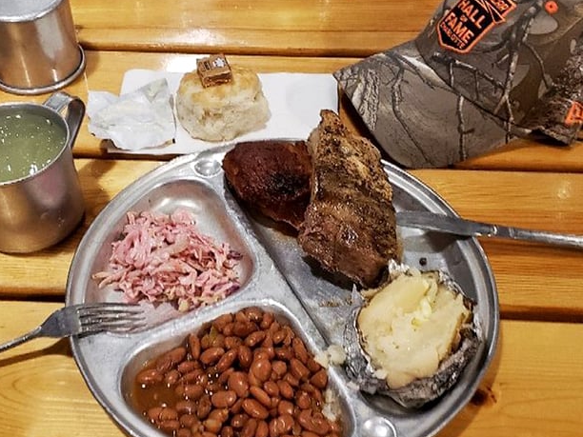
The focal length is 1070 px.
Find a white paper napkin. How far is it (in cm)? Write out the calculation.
Pixel: (279, 96)
Endpoints: (89, 104), (336, 102)
Span in the image = √((336 − 89)² + (104 − 102)²) = 247 px
Actual span ≈ 19.1 cm
Distance from the camera = focal length × actual span ÷ span in the image = 1070 × 19.1 ÷ 247 = 82.7 cm
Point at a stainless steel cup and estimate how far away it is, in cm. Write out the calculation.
Pixel: (30, 194)
Endpoints: (12, 251), (37, 105)
Span in the image = √((37 − 12)² + (251 − 105)²) = 148 px
Actual span ≈ 9.7 cm
Distance from the camera = focal length × actual span ÷ span in the image = 1070 × 9.7 ÷ 148 = 70.1 cm
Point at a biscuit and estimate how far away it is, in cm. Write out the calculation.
Pixel: (222, 106)
Endpoints: (176, 109), (267, 103)
Span in the image = √((267 − 176)² + (109 − 103)²) = 91 px
Actual span ≈ 6.7 cm
Distance from the camera = focal length × actual span ÷ span in the image = 1070 × 6.7 ÷ 91 = 78.8 cm
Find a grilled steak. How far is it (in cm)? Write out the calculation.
Pixel: (349, 204)
Endpoints: (333, 112), (360, 284)
Span in the image = √((360 − 333)² + (284 − 112)²) = 174 px
Actual span ≈ 11.1 cm
Distance from the camera = focal length × actual span ÷ span in the image = 1070 × 11.1 ÷ 174 = 68.3 cm
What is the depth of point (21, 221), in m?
0.692
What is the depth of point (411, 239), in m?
0.723
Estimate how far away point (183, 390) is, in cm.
64.5
